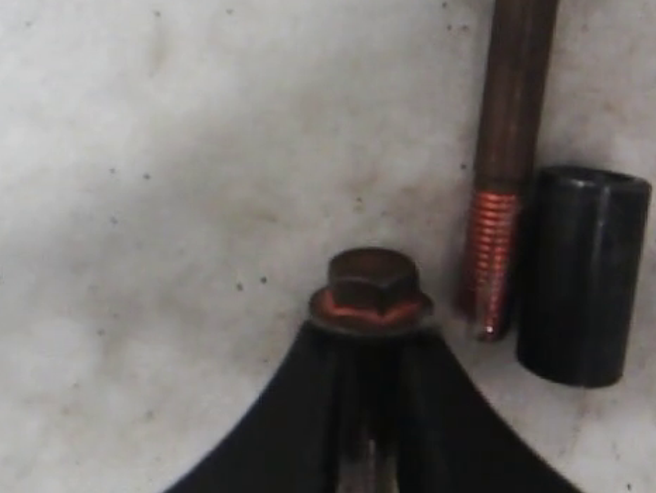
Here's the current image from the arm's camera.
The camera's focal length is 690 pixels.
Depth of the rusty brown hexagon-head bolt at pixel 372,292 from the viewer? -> 11.0cm
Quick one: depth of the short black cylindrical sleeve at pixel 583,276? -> 11.1cm
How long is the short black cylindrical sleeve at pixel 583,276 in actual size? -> 3.6cm
